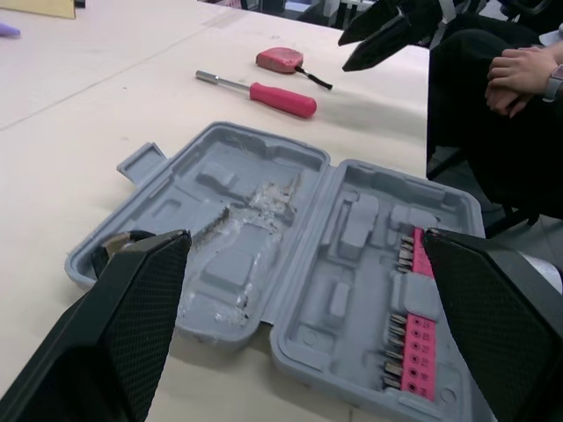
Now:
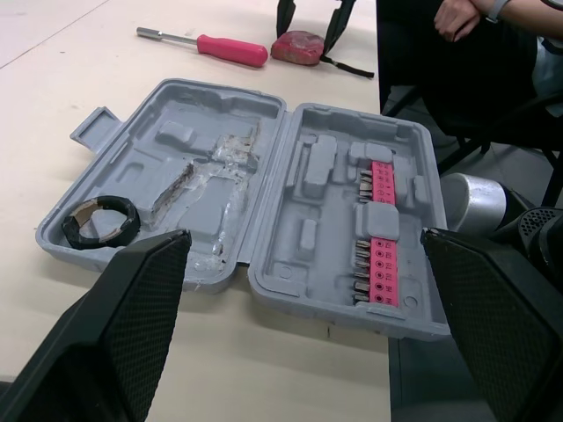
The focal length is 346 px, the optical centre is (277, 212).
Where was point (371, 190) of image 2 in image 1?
[412, 259]
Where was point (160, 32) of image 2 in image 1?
[217, 77]
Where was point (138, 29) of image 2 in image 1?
[197, 72]
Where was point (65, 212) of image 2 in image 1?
[97, 242]
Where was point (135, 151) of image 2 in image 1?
[175, 188]
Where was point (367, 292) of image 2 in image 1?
[399, 377]
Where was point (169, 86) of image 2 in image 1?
[217, 128]
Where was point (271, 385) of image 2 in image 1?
out of view
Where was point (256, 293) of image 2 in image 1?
[276, 359]
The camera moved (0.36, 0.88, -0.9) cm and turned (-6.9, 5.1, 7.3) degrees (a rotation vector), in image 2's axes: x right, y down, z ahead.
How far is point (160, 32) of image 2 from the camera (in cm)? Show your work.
Same point in image 1: (217, 77)
Lens distortion: small
Corrected for the turn = (217, 77) rotated by (6.9, -5.1, -7.3) degrees = (159, 34)
Parallax in y = 34 - 32 = 2 px, too small to triangulate
Estimated depth ≈ 43.0 cm
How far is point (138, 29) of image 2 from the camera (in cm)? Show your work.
Same point in image 1: (197, 72)
Lens distortion: small
Corrected for the turn = (197, 72) rotated by (6.9, -5.1, -7.3) degrees = (136, 31)
Parallax in x = 136 - 138 = -2 px, too small to triangulate
Estimated depth ≈ 43.1 cm
